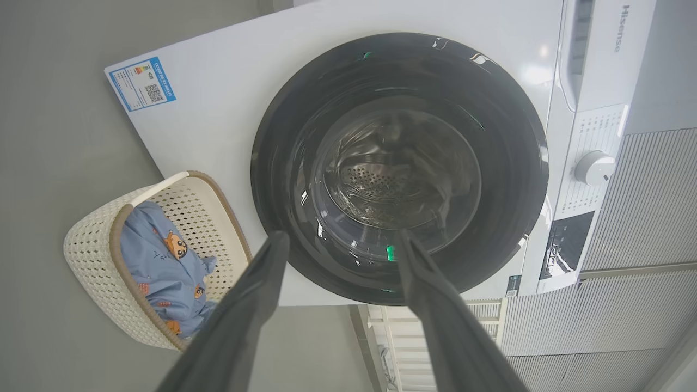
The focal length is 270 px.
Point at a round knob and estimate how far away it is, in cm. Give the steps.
Location: (594, 167)
Opposite edges: (578, 161), (611, 174)
Span in the image = √((611 - 578)² + (174 - 161)²) = 35 px
Actual span ≈ 5.3 cm
Depth = focal length × actual span / span in the image = 270 × 5.3 / 35 = 40.9 cm
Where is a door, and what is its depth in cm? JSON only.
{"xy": [282, 141], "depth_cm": 40.8}
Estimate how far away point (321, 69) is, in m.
0.356
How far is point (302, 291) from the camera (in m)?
0.622
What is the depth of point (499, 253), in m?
0.468
